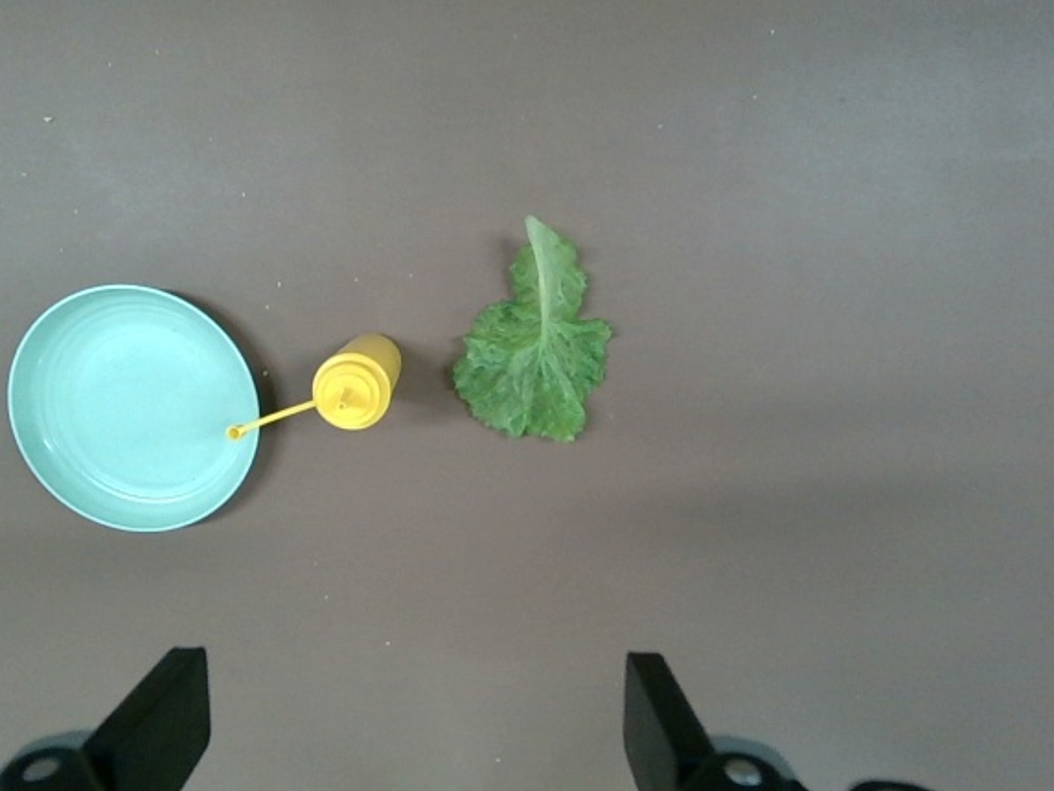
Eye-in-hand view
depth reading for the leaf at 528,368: 55.0 cm.
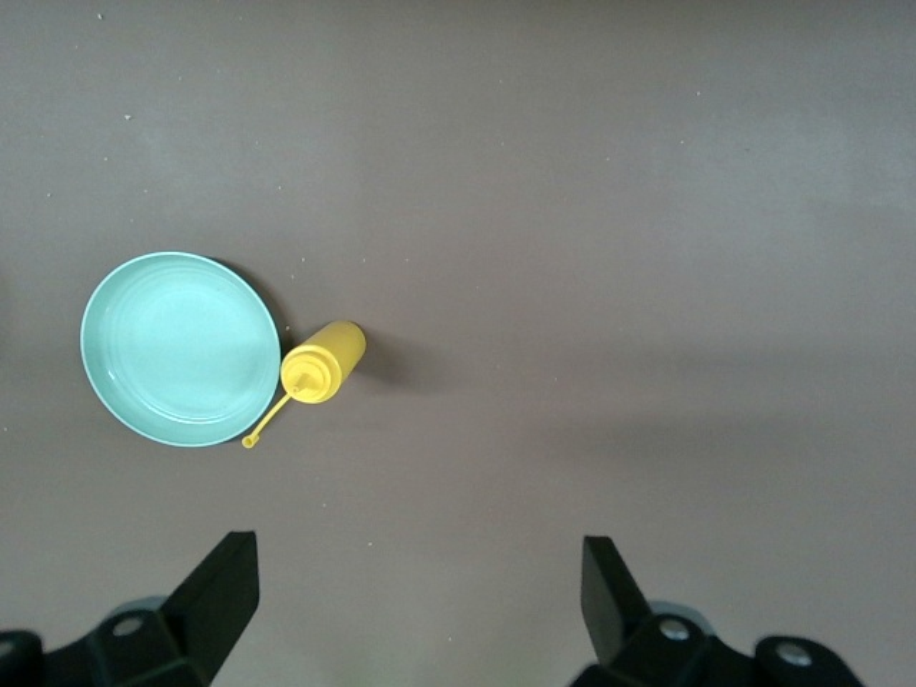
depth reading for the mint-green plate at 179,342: 56.5 cm.
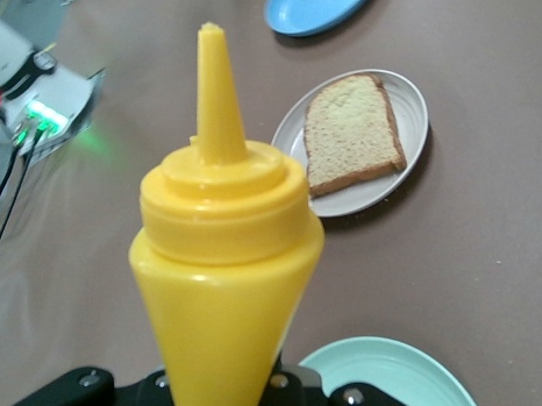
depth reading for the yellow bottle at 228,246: 8.6 cm.
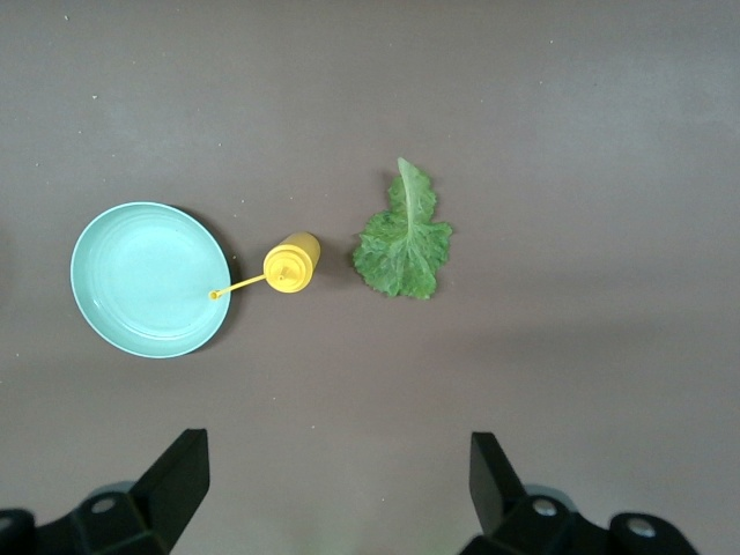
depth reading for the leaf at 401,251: 55.0 cm.
